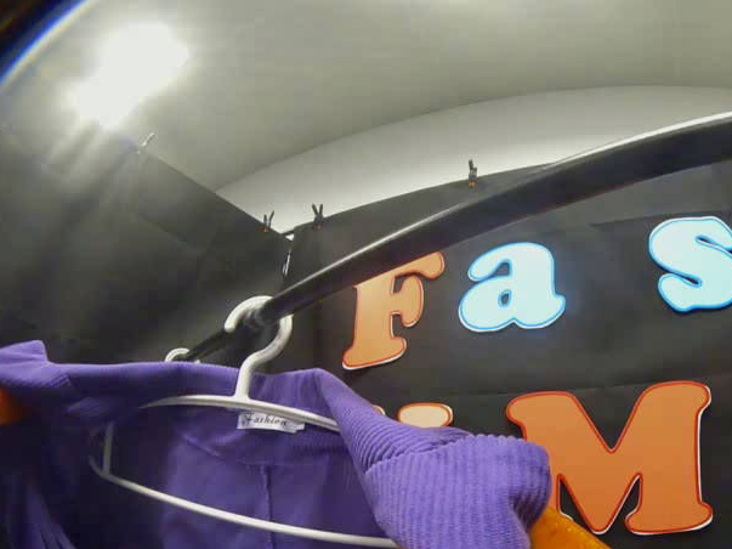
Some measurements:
**Question:** Is the distance from the camera to the black rail at column 585, row 174 smaller than the distance from the camera to the point at column 459, row 188?
**Answer:** Yes

**Question:** Is the distance from the camera to the point at column 576, row 397 smaller than the distance from the camera to the point at column 669, row 180?
**Answer:** Yes

**Question:** Is the distance from the camera to the point at column 685, row 468 smaller than the distance from the camera to the point at column 325, row 221?
**Answer:** Yes

